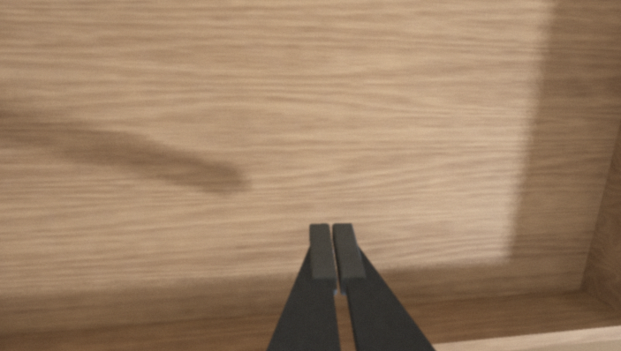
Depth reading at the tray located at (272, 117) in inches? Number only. 5.2
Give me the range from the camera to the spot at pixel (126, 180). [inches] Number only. 5.1
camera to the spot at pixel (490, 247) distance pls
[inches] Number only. 6.5
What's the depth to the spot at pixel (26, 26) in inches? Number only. 4.4
